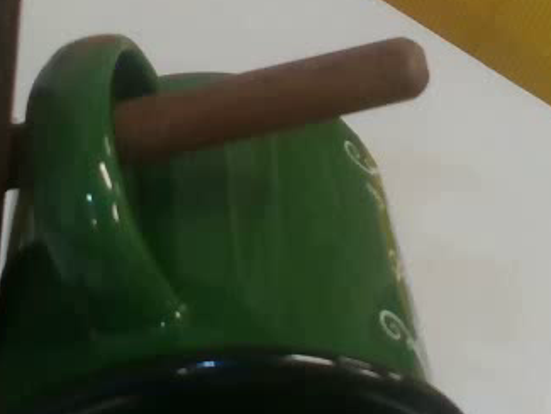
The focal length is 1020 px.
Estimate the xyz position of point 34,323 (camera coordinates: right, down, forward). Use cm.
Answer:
(-3.9, 1.9, 16.8)

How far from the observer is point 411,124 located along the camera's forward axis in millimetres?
564

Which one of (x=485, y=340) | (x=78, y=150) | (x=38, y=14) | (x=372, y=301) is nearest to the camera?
(x=78, y=150)

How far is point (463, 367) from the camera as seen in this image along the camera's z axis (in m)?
0.477

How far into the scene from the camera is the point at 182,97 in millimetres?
150

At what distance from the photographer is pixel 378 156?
0.543m

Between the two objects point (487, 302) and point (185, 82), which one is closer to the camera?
point (185, 82)

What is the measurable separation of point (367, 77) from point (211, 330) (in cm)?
4.4

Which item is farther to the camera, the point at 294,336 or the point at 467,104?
the point at 467,104

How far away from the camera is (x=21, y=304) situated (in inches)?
6.88

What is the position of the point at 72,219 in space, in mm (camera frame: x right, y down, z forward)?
(-28, 2, 146)

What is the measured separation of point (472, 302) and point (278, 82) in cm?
37.3

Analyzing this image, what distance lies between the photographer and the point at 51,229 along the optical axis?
14.7cm

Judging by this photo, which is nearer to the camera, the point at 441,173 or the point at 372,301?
the point at 372,301

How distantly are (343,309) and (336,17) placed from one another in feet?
1.495

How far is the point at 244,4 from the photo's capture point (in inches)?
23.10

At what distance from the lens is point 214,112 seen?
14.8 centimetres

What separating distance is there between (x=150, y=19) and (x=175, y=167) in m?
0.397

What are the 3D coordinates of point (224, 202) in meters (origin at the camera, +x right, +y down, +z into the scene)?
(-0.009, -0.001, 0.174)

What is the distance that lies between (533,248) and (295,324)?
0.398m

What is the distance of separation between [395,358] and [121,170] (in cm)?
5.2

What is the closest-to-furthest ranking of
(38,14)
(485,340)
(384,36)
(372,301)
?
1. (372,301)
2. (485,340)
3. (38,14)
4. (384,36)

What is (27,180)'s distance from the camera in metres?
0.152
